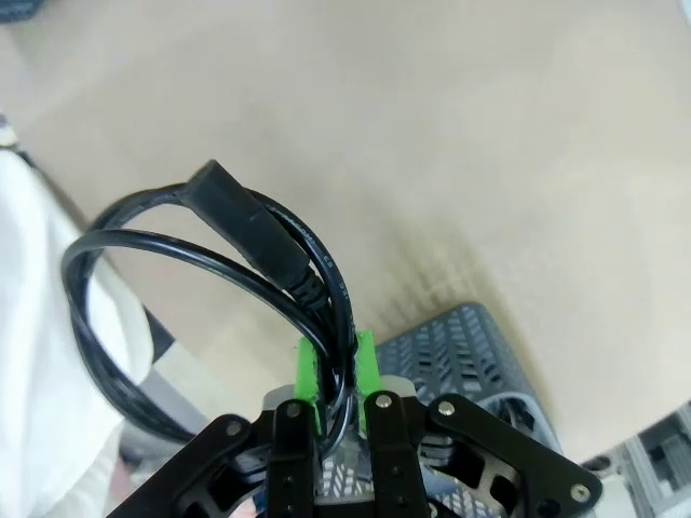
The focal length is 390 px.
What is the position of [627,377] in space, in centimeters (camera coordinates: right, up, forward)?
(33.8, -13.5, 37.2)

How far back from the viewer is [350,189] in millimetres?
303

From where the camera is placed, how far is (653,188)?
0.272 metres

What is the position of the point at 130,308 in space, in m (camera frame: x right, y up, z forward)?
(-0.230, -0.046, 0.370)

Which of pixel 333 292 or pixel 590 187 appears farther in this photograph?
pixel 590 187

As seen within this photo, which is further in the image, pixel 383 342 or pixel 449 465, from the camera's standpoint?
pixel 383 342

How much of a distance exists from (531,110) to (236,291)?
0.981 ft

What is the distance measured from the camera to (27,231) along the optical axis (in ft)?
0.936

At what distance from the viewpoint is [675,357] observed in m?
0.354

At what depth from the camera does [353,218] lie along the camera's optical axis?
315 millimetres

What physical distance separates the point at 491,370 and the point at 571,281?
14.2cm

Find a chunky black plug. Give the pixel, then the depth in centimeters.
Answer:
(251,229), 11.5 centimeters

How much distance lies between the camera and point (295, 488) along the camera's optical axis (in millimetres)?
77

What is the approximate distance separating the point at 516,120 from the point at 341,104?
13.3 cm

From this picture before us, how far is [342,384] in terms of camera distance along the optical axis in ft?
0.480

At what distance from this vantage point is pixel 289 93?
0.888ft

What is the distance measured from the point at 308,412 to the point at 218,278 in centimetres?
27.3

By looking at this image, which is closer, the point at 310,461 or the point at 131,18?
the point at 310,461
